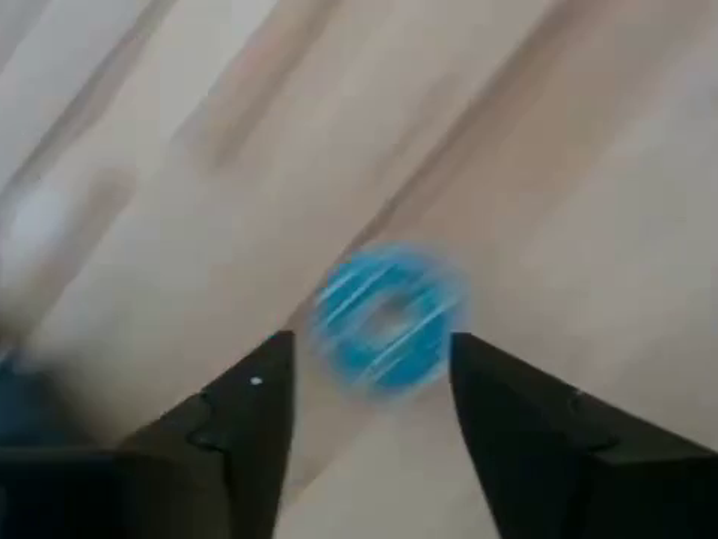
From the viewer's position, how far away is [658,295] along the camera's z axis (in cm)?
15.3

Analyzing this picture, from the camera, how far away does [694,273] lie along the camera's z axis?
0.151m

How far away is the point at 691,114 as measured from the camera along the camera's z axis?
155 millimetres

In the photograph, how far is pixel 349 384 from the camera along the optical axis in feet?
0.568

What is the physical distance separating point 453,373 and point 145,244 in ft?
0.495

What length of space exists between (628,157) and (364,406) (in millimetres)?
120

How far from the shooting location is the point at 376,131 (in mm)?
180

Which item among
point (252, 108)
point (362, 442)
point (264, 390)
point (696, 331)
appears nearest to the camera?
point (264, 390)

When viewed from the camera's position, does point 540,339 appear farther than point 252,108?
No

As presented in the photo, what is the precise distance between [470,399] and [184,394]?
135 mm

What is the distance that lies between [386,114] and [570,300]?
3.57 inches

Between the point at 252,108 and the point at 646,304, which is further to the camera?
the point at 252,108

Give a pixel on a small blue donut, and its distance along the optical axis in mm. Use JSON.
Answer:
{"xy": [383, 318], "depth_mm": 158}

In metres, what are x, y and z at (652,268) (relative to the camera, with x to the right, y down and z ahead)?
(0.090, 0.000, 0.154)

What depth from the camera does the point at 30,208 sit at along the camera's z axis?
0.219 m

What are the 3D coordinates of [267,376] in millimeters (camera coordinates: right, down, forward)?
(-16, 18, 81)

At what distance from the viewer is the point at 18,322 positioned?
0.215 m

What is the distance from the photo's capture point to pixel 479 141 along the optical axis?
17.0cm
